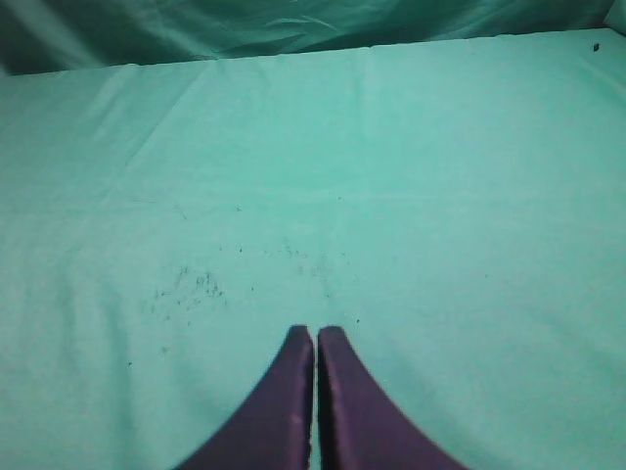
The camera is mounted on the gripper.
Distance of the cloth located at (185, 284) from the lens, in cm? Roughly 34.2 cm.
Along the viewing direction, how far away is the point at (413, 137), in cm? It's 46.1 cm away.
Is the point at (127, 414) farther from the camera than the point at (511, 146)? (Y/N) N
Camera distance of the point at (534, 385), in cm? The point at (534, 385) sits about 25.0 cm away.
Is the gap between the camera and the point at (587, 111) smaller than 100 cm? (Y/N) Y
The point at (4, 17) is how far from the cloth located at (185, 284), in cm? Looks like 66.9 cm.
Tell me how far it is between the point at (413, 137) and the point at (127, 414). Measure in cm. approx 33.4 cm
